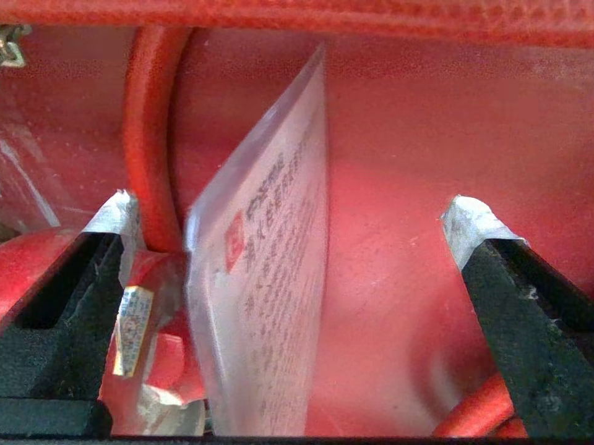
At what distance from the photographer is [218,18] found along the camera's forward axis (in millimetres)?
94

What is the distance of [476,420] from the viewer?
0.226 m

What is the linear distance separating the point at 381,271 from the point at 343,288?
0.028 meters

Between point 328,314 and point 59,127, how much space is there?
0.673 ft

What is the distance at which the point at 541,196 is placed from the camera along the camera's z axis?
18.6 centimetres

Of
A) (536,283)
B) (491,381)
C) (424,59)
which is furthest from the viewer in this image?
(491,381)

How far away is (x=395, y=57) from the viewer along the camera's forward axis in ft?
0.545

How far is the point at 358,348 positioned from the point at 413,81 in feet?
0.585

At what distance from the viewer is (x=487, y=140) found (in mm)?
177

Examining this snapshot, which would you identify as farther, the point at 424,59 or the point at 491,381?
the point at 491,381

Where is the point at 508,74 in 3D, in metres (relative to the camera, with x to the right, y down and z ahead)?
(0.083, -0.058, 0.161)

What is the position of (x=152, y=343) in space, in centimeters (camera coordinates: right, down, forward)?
(-6.5, 5.4, 17.2)

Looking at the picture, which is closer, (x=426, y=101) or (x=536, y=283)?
(x=536, y=283)

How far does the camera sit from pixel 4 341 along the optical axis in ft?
0.215

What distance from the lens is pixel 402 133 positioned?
0.603 feet

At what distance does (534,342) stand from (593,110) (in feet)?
0.405

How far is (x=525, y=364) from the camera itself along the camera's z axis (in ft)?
0.286

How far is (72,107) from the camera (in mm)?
217

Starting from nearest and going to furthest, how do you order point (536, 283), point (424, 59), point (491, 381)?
point (536, 283), point (424, 59), point (491, 381)

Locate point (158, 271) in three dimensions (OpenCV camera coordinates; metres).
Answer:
(-0.064, 0.022, 0.179)

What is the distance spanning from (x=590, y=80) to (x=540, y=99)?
0.054 ft

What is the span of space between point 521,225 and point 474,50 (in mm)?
86

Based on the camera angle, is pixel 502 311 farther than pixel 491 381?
No
